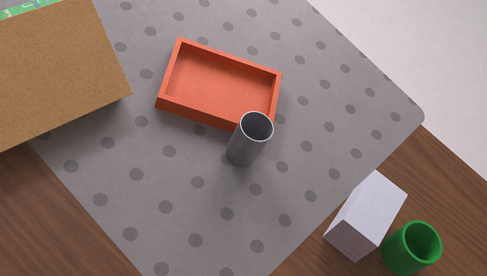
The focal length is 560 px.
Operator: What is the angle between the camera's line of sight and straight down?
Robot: 35 degrees.
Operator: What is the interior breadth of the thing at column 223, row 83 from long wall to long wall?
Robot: 0.077 m.
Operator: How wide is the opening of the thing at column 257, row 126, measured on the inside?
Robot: 0.033 m.
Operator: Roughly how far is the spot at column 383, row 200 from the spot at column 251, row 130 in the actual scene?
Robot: 0.153 m.
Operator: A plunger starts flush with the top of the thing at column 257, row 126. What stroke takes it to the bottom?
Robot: 0.056 m.
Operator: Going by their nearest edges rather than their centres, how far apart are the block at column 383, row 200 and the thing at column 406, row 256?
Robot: 0.014 m.
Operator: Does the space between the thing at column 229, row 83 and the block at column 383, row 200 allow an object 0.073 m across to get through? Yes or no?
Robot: Yes.
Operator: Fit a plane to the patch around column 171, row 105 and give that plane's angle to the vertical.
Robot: 0 degrees.
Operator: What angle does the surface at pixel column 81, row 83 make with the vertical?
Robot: 59 degrees.
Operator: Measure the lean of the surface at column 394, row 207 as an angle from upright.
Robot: 90 degrees.
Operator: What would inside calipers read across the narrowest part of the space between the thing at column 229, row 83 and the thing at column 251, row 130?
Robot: 0.007 m.
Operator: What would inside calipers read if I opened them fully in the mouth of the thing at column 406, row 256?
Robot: 0.040 m.
